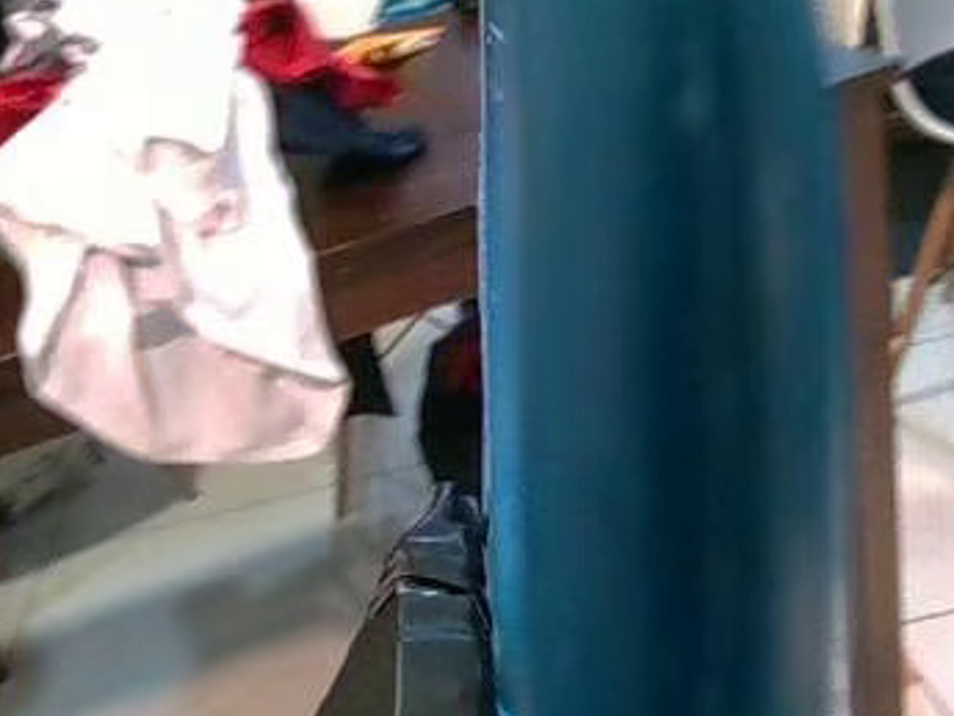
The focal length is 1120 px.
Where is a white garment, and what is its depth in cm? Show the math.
Pixel: (142, 208)
Opposite edges: (14, 261), (289, 187)
Apparent span = sqrt((289 - 14)^2 + (261 - 187)^2) = 285 px
Physical span: about 18.4 cm
Depth = focal length * physical span / apparent span = 1120 * 18.4 / 285 = 72.3 cm
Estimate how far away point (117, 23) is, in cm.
81.5
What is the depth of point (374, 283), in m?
0.739
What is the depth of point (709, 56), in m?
0.047
